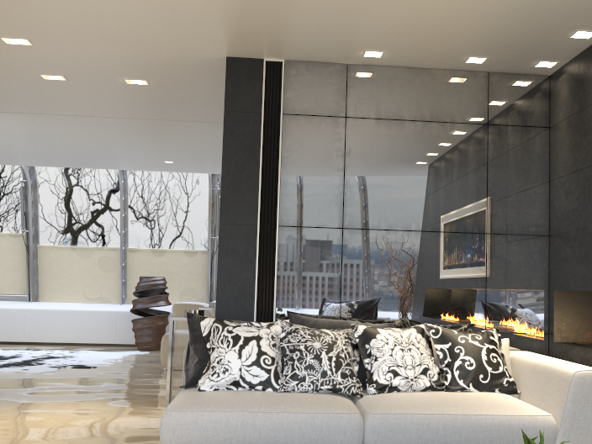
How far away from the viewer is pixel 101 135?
928 centimetres

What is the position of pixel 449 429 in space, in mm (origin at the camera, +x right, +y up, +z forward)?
(893, -1207, 4296)

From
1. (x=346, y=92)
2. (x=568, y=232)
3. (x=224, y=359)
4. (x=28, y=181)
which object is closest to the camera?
(x=224, y=359)

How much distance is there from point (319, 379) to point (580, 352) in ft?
6.25

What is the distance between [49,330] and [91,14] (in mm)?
9088

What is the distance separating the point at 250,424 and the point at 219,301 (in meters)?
1.57

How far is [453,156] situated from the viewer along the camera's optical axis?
586cm

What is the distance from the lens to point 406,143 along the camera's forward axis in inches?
231

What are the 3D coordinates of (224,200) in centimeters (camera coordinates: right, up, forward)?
(-54, 16, 576)

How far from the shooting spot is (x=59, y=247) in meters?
13.4

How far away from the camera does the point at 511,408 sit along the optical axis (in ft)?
14.5

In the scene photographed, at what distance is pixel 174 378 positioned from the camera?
5.73 metres

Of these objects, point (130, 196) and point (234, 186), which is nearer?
point (234, 186)

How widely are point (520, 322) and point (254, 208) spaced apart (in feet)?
7.42

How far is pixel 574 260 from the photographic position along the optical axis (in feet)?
17.5

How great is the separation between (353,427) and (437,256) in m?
1.93

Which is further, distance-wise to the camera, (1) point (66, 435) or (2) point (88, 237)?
(2) point (88, 237)

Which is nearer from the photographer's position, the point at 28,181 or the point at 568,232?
the point at 568,232

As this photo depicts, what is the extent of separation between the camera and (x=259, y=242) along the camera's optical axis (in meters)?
5.75

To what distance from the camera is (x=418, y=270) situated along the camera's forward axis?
18.9ft

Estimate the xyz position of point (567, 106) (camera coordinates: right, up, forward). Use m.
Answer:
(2.06, 0.88, 5.57)

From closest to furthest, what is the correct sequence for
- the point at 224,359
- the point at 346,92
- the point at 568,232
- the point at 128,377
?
1. the point at 224,359
2. the point at 568,232
3. the point at 346,92
4. the point at 128,377

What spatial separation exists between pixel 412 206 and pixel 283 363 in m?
1.64
